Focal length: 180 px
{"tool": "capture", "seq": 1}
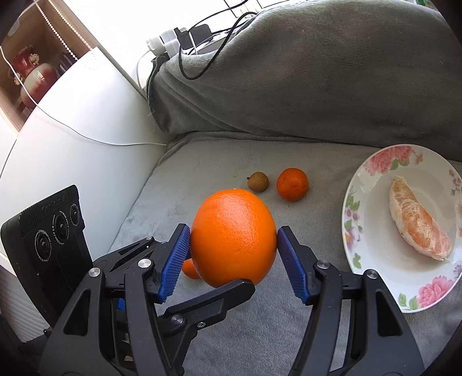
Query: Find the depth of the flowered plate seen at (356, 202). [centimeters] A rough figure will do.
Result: 15
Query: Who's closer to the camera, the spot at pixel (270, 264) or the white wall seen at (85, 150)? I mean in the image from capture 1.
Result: spot at pixel (270, 264)
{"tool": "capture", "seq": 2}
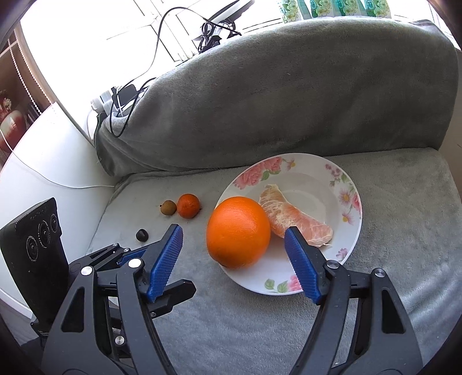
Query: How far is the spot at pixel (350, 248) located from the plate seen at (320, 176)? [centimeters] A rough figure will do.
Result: 10
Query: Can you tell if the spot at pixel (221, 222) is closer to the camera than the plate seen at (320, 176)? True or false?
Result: True
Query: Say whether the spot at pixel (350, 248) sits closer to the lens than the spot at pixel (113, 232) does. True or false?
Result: True
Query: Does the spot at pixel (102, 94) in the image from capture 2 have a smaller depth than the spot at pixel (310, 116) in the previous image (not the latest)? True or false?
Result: False
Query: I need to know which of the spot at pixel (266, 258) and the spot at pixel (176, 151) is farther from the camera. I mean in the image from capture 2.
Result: spot at pixel (176, 151)
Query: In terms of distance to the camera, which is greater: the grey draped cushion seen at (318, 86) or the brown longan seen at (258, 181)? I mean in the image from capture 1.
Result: brown longan
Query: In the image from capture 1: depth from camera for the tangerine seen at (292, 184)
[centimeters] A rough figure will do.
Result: 20
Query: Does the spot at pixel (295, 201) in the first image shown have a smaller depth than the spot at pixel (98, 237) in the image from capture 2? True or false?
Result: True
